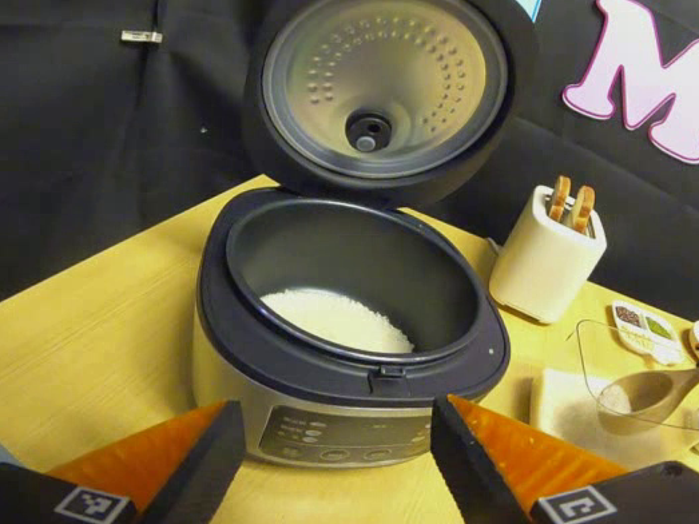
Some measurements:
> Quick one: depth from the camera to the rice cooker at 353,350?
The range from the camera to the rice cooker at 353,350 is 24.0 cm.
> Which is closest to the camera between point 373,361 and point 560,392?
Of point 373,361 and point 560,392, the camera is closer to point 373,361.
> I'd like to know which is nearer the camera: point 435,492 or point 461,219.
Of point 435,492 and point 461,219, the one in front from the camera's view is point 435,492.
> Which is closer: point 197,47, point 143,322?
Of point 197,47 and point 143,322, the lower depth value goes to point 143,322.
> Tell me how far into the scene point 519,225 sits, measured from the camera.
Looking through the camera, point 519,225 is about 62.0 cm away.
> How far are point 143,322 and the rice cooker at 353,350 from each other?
The rice cooker at 353,350 lies at a distance from point 143,322 of about 26.3 cm.
